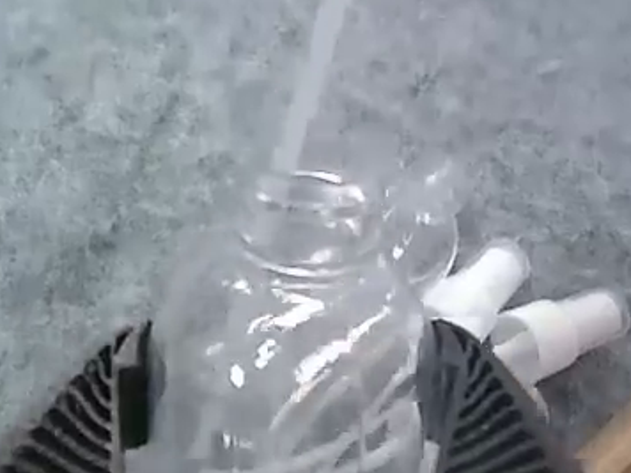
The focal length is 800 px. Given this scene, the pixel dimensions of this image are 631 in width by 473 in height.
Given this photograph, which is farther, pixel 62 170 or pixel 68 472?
pixel 62 170

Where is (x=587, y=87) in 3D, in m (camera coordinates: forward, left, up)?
(0.381, -0.131, 0.072)

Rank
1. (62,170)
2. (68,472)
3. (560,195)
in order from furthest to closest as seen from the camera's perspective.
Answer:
(560,195)
(62,170)
(68,472)

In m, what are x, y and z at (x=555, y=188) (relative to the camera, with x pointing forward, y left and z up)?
(0.336, -0.101, 0.020)

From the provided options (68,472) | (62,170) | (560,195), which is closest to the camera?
(68,472)

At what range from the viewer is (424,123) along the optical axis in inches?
12.83

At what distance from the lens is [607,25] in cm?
40.9

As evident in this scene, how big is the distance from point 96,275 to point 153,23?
0.355 feet

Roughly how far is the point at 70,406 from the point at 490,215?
23.6 cm

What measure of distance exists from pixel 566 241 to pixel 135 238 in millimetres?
172

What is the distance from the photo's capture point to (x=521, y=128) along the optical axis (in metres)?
0.350

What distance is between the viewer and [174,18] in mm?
309

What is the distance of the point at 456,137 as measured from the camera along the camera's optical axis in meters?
0.328

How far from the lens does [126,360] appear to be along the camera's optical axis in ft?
0.378

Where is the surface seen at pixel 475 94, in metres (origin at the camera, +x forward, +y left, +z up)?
(0.340, -0.069, 0.061)

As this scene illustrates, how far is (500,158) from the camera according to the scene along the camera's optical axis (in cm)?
33.2

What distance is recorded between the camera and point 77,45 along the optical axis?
293 millimetres

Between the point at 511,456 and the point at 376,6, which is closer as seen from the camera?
the point at 511,456

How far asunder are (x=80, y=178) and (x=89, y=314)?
4.9cm

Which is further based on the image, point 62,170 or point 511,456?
point 62,170

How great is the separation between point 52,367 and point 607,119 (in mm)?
271

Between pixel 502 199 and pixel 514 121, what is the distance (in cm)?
4.7

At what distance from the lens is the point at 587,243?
1.072 feet
